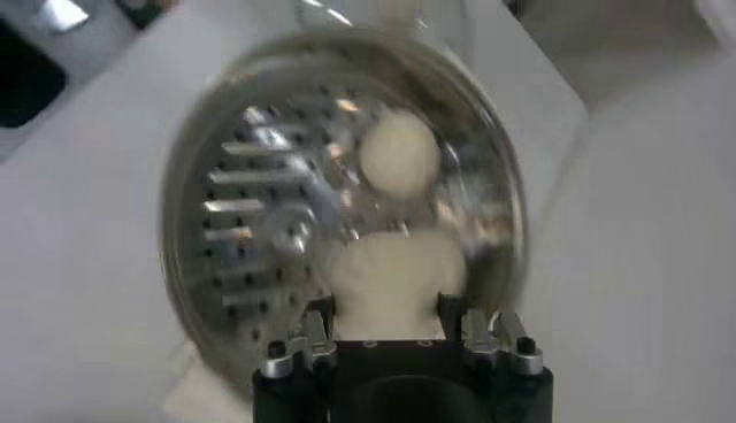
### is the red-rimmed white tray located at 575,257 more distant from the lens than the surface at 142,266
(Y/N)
The camera can't see the red-rimmed white tray from here.

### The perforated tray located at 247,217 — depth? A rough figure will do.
311 millimetres

